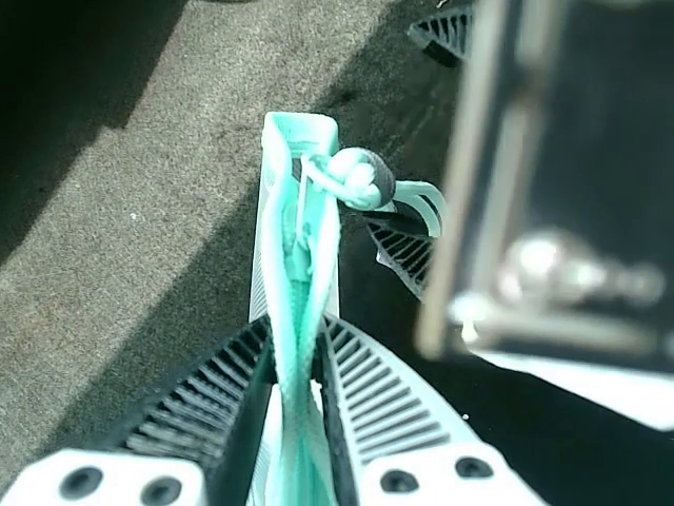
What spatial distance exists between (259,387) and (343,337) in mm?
23

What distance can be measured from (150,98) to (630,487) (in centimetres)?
32.7

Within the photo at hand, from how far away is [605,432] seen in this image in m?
0.241

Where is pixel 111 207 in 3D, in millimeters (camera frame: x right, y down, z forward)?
(-126, -22, 282)

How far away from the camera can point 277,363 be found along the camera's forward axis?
115 mm

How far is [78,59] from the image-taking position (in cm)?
28.0

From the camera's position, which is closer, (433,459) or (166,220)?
(433,459)

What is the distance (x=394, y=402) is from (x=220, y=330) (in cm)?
19.1

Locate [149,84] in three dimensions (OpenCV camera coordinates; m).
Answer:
(-0.100, -0.090, 0.271)

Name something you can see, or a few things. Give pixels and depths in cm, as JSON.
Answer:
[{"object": "pouch", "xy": [299, 211], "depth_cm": 12.9}]

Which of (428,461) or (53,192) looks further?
(53,192)

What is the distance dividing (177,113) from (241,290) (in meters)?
0.106

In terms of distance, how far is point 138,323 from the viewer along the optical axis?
0.918 feet

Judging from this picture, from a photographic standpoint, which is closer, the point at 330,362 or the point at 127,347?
the point at 330,362

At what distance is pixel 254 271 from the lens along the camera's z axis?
264 mm

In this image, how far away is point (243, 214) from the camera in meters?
0.267

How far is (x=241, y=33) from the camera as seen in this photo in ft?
0.848

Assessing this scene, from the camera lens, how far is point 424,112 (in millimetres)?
244
